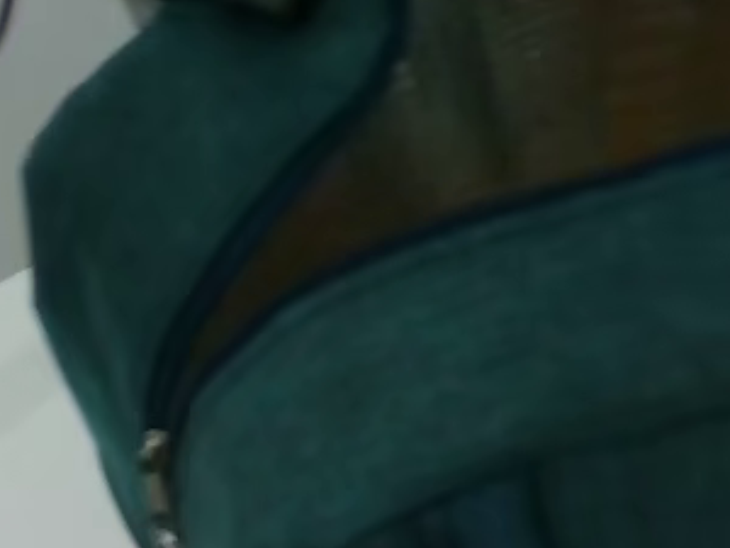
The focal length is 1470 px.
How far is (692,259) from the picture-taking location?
254 millimetres

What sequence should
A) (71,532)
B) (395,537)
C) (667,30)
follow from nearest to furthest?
(395,537) < (667,30) < (71,532)

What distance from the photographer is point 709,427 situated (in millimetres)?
250

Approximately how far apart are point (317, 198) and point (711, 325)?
0.088m

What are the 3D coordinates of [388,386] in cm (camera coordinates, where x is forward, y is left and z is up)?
(25.3, -0.4, -1.9)

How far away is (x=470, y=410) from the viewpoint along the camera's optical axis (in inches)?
9.68

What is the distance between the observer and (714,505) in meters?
0.257

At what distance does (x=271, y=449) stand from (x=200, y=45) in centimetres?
9.8

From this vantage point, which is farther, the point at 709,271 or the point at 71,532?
the point at 71,532

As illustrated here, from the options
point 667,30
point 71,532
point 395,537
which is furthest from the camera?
point 71,532

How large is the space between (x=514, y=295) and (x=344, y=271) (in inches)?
1.33

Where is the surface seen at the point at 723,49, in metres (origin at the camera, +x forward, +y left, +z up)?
(0.345, -0.084, 0.052)

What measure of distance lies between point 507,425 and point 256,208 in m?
0.076

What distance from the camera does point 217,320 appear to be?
288 mm

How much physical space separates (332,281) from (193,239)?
1.51 inches

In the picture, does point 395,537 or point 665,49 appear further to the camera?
point 665,49

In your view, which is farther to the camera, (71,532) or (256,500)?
(71,532)

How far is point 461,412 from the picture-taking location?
0.246 m

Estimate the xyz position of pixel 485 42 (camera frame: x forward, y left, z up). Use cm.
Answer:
(33.7, -2.7, 5.3)

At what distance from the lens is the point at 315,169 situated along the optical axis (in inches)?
11.69

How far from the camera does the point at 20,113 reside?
149.5 cm

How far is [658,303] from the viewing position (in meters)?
0.250

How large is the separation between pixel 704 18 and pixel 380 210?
9.4 cm
